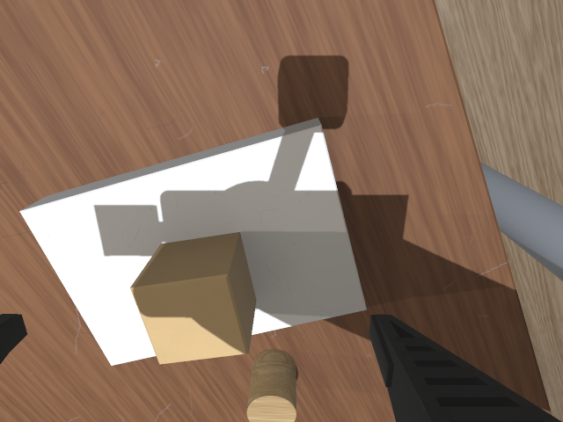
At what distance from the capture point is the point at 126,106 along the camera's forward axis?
0.219m

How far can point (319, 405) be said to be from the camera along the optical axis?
306 mm

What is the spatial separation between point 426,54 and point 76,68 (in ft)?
0.647

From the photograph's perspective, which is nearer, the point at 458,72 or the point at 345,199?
the point at 345,199

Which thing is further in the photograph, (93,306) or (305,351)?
(305,351)

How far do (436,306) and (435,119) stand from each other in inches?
5.28

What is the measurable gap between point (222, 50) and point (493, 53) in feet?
3.649

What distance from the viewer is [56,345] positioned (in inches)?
11.34

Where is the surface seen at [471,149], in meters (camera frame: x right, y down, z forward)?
(0.115, -0.037, 0.224)

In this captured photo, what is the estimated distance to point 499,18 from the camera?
3.331ft

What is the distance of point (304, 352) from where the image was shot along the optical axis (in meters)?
0.285

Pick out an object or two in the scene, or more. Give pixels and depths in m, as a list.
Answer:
- block [197, 299]: 0.177 m
- cylinder [273, 388]: 0.251 m
- box [200, 202]: 0.210 m

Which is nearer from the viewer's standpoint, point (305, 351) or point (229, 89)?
point (229, 89)

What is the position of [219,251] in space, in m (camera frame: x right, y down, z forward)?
(-0.033, 0.022, 0.196)

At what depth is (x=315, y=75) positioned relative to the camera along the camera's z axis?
0.689 feet

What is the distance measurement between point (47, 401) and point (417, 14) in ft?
1.291

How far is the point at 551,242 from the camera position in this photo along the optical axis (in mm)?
532

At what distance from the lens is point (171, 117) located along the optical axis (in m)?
0.221
